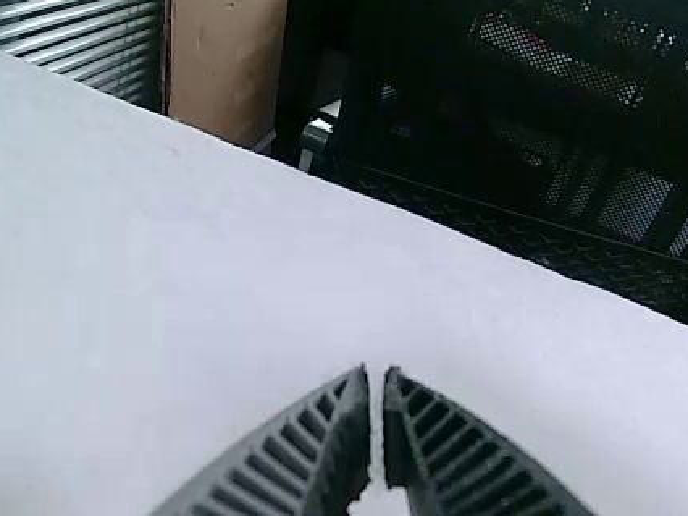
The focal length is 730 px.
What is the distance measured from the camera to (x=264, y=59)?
1.25m

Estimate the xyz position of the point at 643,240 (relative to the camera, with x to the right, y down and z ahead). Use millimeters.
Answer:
(274, -16, 646)

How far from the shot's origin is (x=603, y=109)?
0.55 metres

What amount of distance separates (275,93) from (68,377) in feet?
3.75

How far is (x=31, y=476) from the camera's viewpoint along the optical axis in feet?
0.74

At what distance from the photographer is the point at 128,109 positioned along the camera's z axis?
41.9 cm

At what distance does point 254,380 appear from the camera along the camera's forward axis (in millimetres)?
281

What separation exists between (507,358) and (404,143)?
354 millimetres

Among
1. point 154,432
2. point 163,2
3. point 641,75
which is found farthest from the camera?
point 163,2

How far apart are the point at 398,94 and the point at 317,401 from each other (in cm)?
54.1

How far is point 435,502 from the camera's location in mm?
102

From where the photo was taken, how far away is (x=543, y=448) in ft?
0.97

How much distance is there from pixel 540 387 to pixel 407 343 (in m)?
0.06

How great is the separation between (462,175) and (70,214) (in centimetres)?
38.8

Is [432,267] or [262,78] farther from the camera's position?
[262,78]

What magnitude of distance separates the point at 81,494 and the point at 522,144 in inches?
18.42

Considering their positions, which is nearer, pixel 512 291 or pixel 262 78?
pixel 512 291

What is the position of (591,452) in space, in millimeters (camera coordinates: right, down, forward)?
(104, 82, 302)

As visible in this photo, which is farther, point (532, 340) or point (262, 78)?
point (262, 78)

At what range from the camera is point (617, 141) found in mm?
571

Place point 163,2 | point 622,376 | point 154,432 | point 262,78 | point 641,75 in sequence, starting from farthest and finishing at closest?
point 262,78 > point 163,2 > point 641,75 > point 622,376 > point 154,432

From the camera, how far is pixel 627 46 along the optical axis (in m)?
0.51

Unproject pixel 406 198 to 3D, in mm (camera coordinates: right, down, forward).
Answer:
(58, -56, 674)
